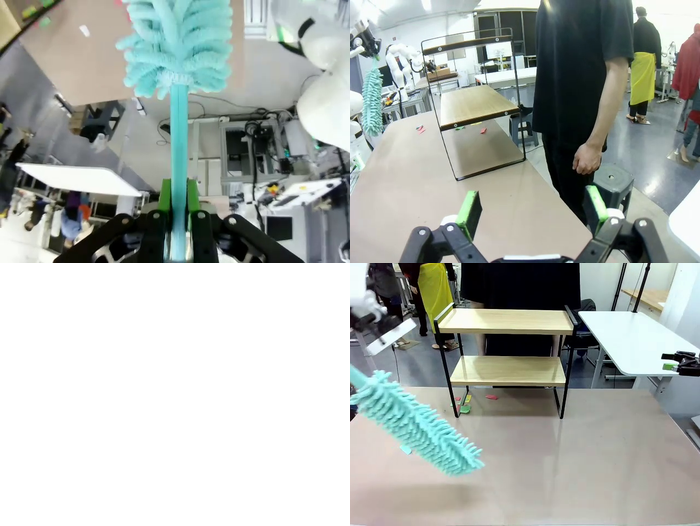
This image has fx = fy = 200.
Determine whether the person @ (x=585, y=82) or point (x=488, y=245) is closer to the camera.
point (x=488, y=245)
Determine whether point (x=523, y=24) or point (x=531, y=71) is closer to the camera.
point (x=531, y=71)
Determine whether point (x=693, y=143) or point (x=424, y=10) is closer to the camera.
point (x=693, y=143)
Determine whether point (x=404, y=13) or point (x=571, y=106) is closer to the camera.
point (x=571, y=106)
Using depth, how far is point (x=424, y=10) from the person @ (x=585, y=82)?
6.00 metres
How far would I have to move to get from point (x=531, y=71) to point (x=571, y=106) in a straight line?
1.82 metres
